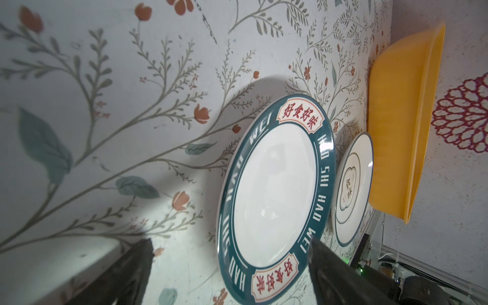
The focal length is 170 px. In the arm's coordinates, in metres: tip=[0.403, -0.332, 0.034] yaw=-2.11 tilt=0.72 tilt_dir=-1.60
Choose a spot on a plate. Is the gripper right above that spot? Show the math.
Plate: at (278, 184)
Where the gripper would land: (215, 237)
Gap right in the picture ≈ 0.090 m
Gap up in the picture ≈ 0.007 m
Picture right, in the arm's axes = (cos(yaw), sin(yaw)) = (cos(-2.11), sin(-2.11)) = (-0.513, -0.858)
Picture up, in the arm's axes = (-sin(yaw), cos(yaw)) = (0.858, -0.513)
Move = gap right × picture right + gap up × picture up = 0.090 × (-0.513, -0.858) + 0.007 × (0.858, -0.513) = (-0.040, -0.081) m
Goal = tip + move = (0.403, -0.332) + (-0.040, -0.081) = (0.363, -0.413) m
Length of the move = √((-0.040)² + (-0.081)²) = 0.090 m
Lined up (within 0.02 m)? 0.090 ≥ 0.02, so no
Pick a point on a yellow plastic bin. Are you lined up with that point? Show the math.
Yellow plastic bin: at (404, 74)
Where the gripper would land: (215, 237)
Gap right in the picture ≈ 0.329 m
Gap up in the picture ≈ 0.137 m
Picture right, in the arm's axes = (cos(yaw), sin(yaw)) = (cos(-2.11), sin(-2.11)) = (-0.513, -0.858)
Picture up, in the arm's axes = (-sin(yaw), cos(yaw)) = (0.858, -0.513)
Move = gap right × picture right + gap up × picture up = 0.329 × (-0.513, -0.858) + 0.137 × (0.858, -0.513) = (-0.051, -0.353) m
Goal = tip + move = (0.403, -0.332) + (-0.051, -0.353) = (0.352, -0.685) m
Length of the move = √((-0.051)² + (-0.353)²) = 0.357 m
Lined up (within 0.02 m)? 0.357 ≥ 0.02, so no
